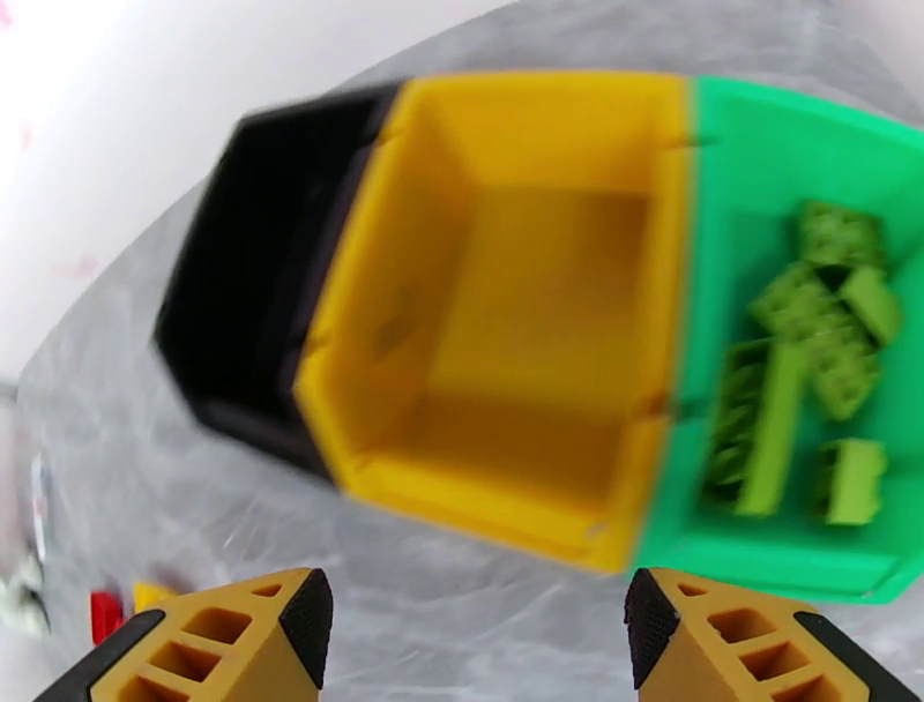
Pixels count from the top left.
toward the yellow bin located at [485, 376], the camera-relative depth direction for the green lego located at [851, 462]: farther
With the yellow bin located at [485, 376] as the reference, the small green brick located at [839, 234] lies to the right in the picture.
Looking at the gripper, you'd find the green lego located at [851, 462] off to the right in this shot.
